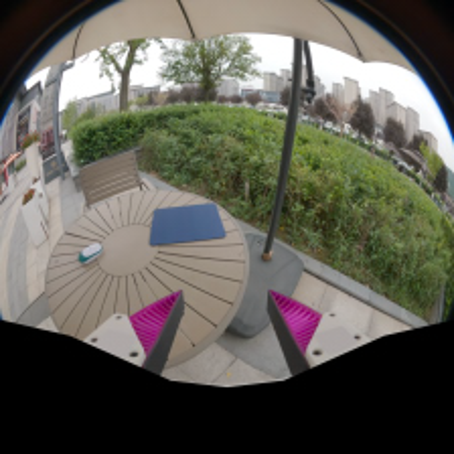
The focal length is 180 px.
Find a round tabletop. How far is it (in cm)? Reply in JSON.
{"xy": [122, 284], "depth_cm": 40.4}
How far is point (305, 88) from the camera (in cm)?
72.2
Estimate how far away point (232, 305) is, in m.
0.39
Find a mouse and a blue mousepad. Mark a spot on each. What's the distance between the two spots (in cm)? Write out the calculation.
Mouse: pixel (90, 252), depth ≈ 44.0 cm
Blue mousepad: pixel (187, 223), depth ≈ 61.5 cm
Offset in the image plane ≈ 31.8 cm
Depth offset = 61.5 - 44.0 = 17.5 cm
Straight-line distance = √(offset in the image plane² + depth offset²) = √(31.8² + 17.5²) = 36.3 cm
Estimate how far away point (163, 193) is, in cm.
78.2
